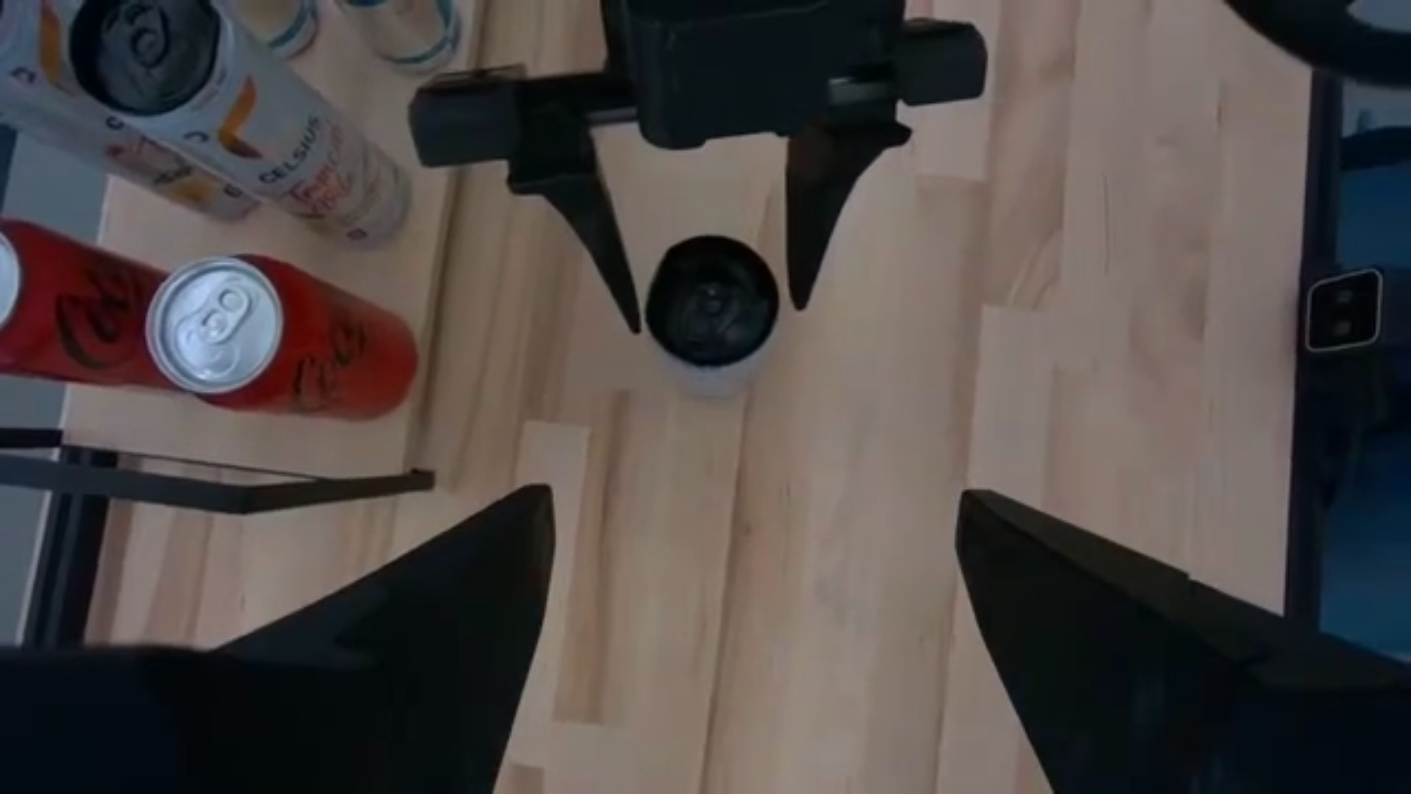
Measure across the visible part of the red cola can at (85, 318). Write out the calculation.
True size ≈ 6.0 cm
Edge pixels: (85, 245), (85, 382)
Size in the image = 382 − 245 = 137 px
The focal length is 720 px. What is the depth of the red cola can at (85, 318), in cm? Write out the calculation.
Distance from the camera = focal length × true size / size in the image = 720 × 6.0 / 137 = 31.5 cm
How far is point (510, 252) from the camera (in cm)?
44.7
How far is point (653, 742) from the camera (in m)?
0.42
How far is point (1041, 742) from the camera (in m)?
0.09
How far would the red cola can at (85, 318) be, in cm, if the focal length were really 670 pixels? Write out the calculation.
Distance from the camera = focal length × true size / size in the image = 670 × 6.0 / 137 = 29.3 cm
